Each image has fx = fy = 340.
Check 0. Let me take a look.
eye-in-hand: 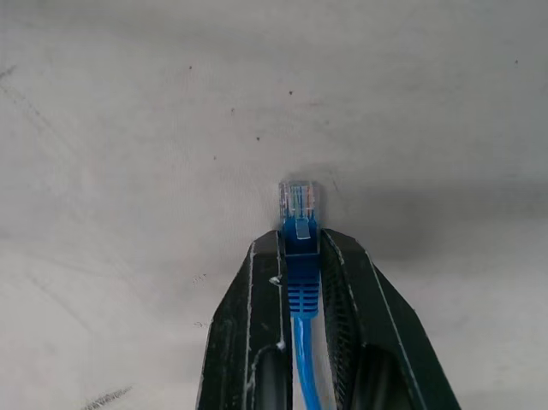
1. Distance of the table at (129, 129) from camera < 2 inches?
no
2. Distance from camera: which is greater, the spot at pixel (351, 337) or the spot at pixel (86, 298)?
the spot at pixel (86, 298)
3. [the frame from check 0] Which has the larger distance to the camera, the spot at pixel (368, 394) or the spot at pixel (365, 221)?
the spot at pixel (365, 221)
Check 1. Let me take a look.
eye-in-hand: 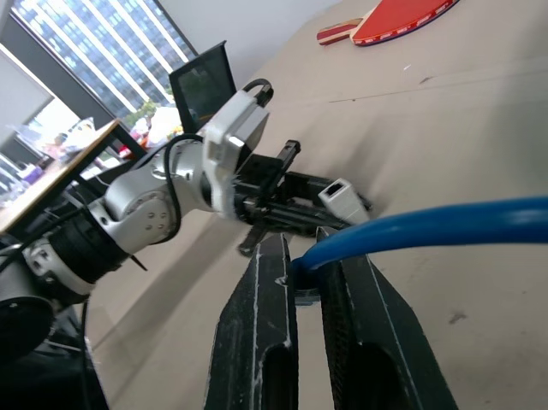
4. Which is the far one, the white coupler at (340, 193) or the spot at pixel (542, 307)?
the white coupler at (340, 193)
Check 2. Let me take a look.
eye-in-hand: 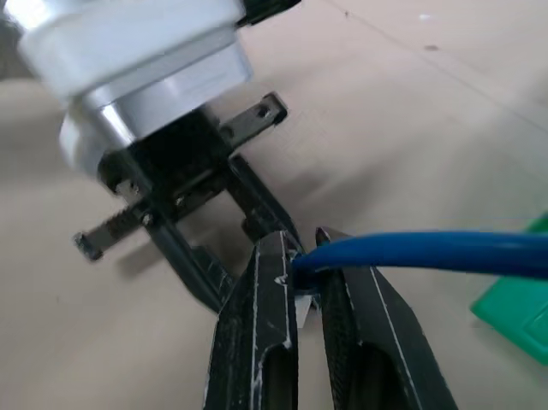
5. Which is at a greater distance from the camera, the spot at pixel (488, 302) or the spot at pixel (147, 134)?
the spot at pixel (488, 302)
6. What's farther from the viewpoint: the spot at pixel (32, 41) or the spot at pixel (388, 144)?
the spot at pixel (388, 144)
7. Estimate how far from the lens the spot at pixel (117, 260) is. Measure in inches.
6.2 inches
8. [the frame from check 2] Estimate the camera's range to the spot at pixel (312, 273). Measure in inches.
3.0 inches
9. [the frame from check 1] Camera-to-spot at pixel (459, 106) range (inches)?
10.4 inches
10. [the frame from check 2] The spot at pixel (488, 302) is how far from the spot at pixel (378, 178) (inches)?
3.2 inches
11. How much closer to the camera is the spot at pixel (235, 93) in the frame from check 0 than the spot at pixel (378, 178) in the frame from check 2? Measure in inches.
3.7 inches
